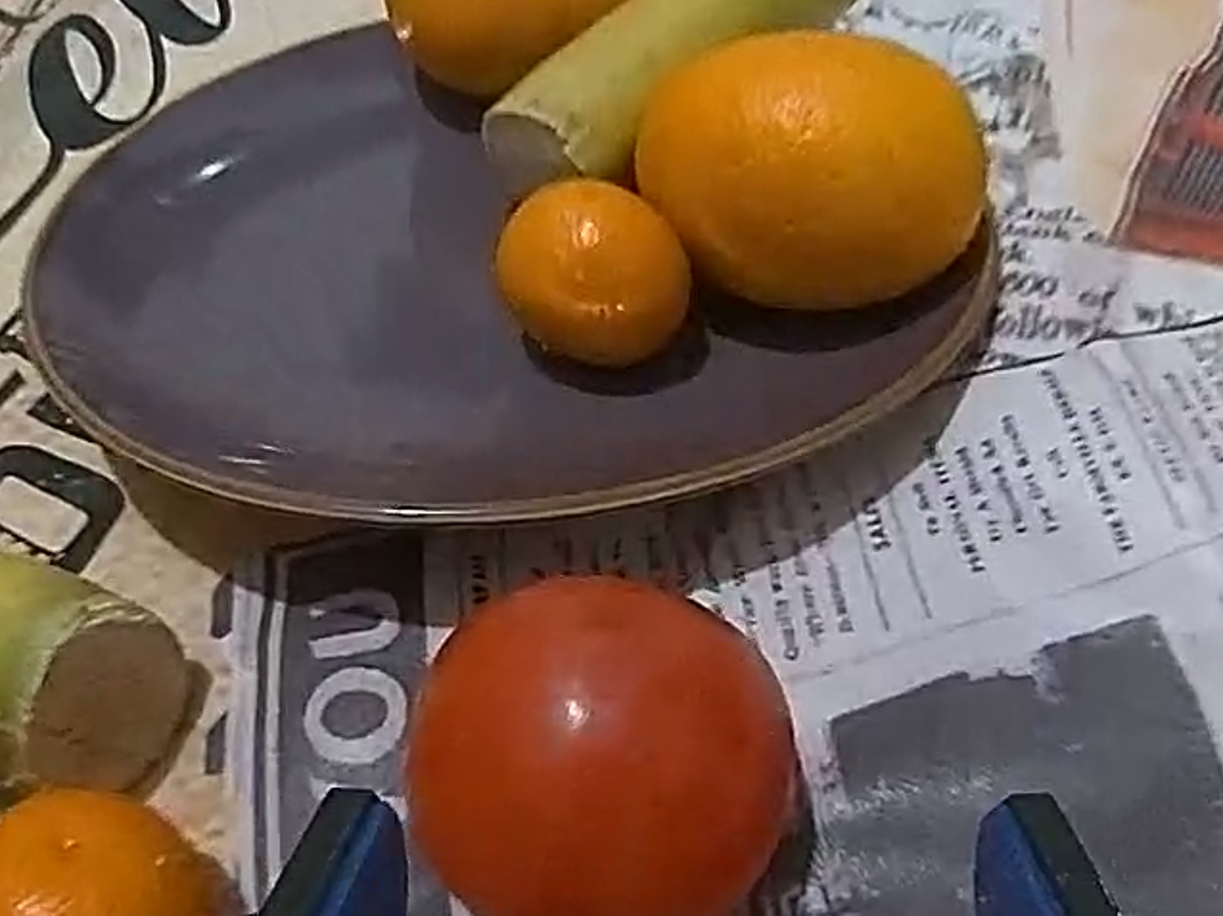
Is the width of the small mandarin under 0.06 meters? yes
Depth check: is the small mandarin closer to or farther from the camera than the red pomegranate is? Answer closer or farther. farther
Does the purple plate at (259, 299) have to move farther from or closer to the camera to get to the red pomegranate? closer
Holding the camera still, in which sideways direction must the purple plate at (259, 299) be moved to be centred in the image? right
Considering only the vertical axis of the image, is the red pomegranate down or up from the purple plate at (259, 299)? down
